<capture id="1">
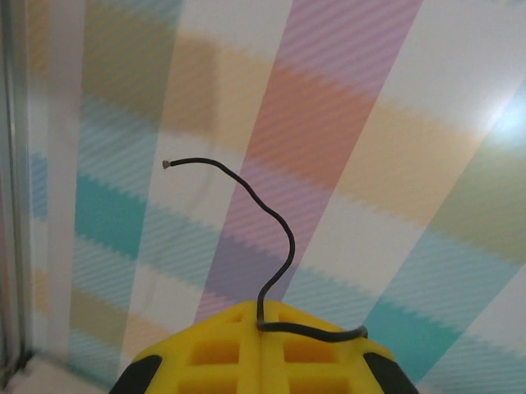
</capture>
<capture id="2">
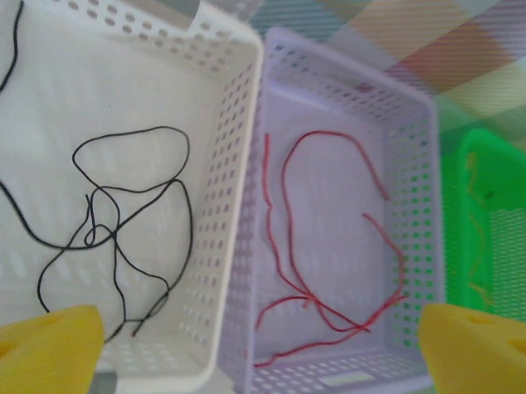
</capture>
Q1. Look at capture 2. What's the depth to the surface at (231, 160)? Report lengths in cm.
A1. ~28.3 cm

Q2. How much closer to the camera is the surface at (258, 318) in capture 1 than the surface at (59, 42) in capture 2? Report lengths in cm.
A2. 20.1 cm

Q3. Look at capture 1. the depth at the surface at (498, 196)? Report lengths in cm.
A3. ~25.9 cm

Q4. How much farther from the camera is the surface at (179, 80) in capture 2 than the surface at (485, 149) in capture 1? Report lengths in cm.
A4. 8.3 cm

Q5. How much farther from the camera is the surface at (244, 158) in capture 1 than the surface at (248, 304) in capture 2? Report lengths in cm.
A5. 4.5 cm

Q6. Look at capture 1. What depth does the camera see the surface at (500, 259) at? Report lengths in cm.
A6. ~27.9 cm

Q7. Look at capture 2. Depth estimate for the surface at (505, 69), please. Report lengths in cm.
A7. ~38.2 cm

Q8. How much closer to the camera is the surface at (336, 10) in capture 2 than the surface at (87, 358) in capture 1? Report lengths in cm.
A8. 13.8 cm

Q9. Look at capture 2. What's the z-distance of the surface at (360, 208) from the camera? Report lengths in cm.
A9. ~43.8 cm

